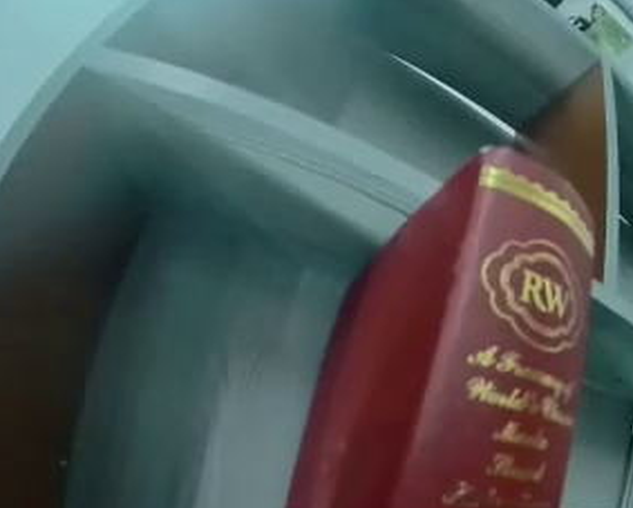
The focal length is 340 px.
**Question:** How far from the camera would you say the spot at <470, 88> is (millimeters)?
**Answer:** 328 mm

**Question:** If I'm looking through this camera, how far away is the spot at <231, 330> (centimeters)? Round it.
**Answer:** 23 cm

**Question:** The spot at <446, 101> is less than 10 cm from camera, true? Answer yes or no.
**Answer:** no

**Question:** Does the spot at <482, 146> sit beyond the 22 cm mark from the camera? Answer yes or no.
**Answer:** yes

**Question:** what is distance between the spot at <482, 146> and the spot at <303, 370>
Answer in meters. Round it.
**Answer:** 0.28 m

